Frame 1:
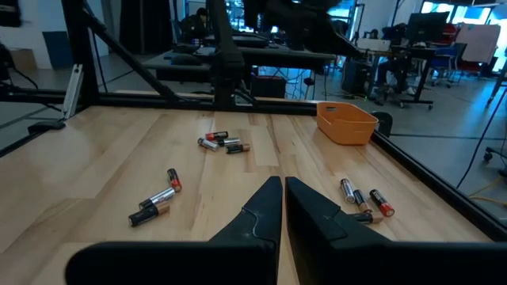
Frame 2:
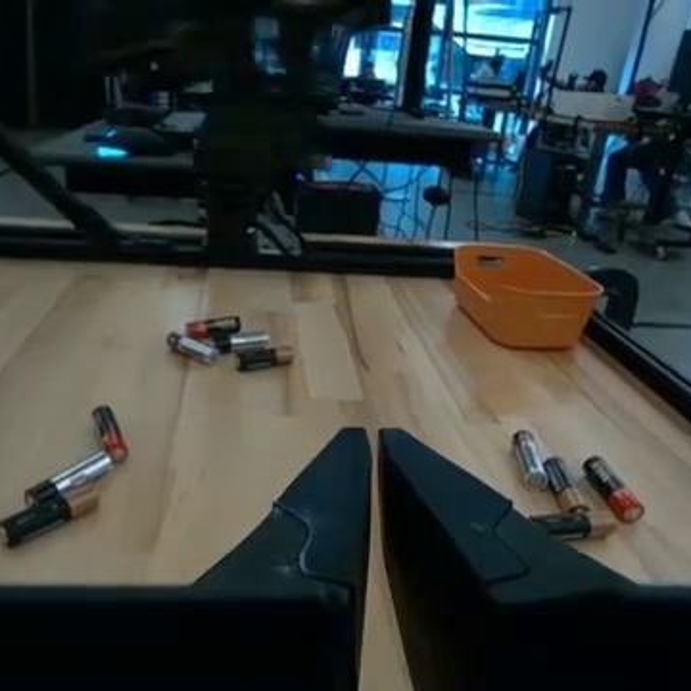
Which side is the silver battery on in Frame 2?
right

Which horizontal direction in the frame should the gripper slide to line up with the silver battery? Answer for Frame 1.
right

